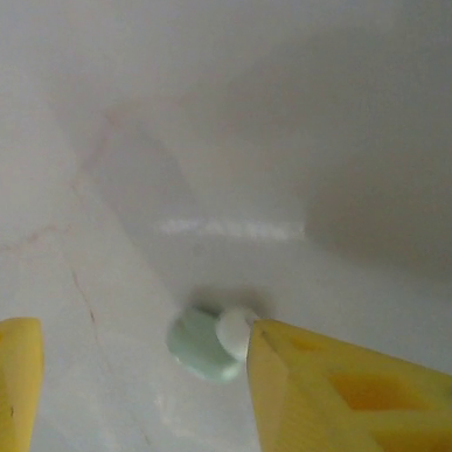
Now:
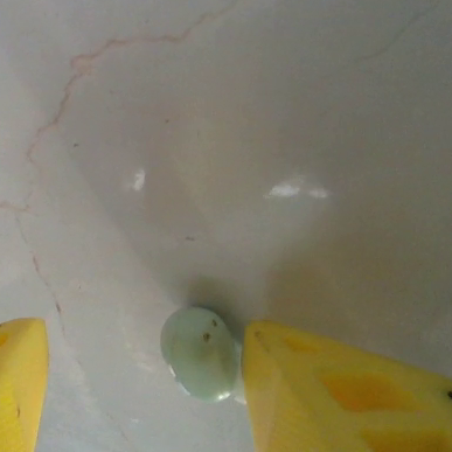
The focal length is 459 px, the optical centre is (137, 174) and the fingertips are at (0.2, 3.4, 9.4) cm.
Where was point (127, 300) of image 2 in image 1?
[150, 306]
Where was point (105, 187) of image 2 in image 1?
[132, 211]
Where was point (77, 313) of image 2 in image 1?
[108, 320]
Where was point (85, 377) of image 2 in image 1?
[116, 379]
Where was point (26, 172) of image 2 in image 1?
[69, 200]
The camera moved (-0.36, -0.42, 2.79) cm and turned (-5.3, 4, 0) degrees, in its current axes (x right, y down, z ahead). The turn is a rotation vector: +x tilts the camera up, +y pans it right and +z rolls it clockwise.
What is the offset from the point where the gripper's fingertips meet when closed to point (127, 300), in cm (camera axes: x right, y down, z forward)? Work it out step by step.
Match in image 1: (150, 306)
Lens distortion: small
With the camera's turn undone = (150, 306) rotated by (5.3, -4, 0) degrees = (118, 261)
Parallax in y = 261 − 300 = -39 px
Pixels from centre = 261 − 174 = 87 px
Depth = (focal length × move down − pixels from centre × move ahead) ÷ parallax = (459 × (-0.42) − 87 × 2.79) ÷ (-39) = (-192.78 − 242.73) ÷ (-39) = -435.51 ÷ (-39) = 11.2 cm
Right of the camera = (x − centre x) × depth ÷ focal length = (127 − 137) × 11.2 ÷ 459 = -0.2 cm
Down from the camera = (y − centre y) × depth ÷ focal length = (300 − 174) × 11.2 ÷ 459 = 3.1 cm
Offset = (right, down, depth) − fingertips = (-0.2, 3.1, 11.2) − (0.2, 3.4, 9.4) = (-0.4, -0.3, 1.8) cm
Would closing now pinch that exact spot? no
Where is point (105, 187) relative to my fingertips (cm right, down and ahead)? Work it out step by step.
Match in image 1: (132, 211)
Lens distortion: small
With the camera's turn undone = (132, 211) rotated by (5.3, -4, 0) degrees = (100, 168)
Parallax in y = 168 − 187 = -19 px
Pixels from centre = 168 − 174 = -6 px
Depth = (focal length × move down − pixels from centre × move ahead) ÷ parallax = (459 × (-0.42) − (-6) × 2.79) ÷ (-19) = (-192.78 − (-16.74)) ÷ (-19) = -176.04 ÷ (-19) = 9.3 cm
Right of the camera = (x − centre x) × depth ÷ focal length = (105 − 137) × 9.3 ÷ 459 = -0.6 cm
Down from the camera = (y − centre y) × depth ÷ focal length = (187 − 174) × 9.3 ÷ 459 = 0.3 cm
Offset = (right, down, depth) − fingertips = (-0.6, 0.3, 9.3) − (0.2, 3.4, 9.4) = (-0.8, -3.1, -0.1) cm
Would closing now pinch that exact spot? no
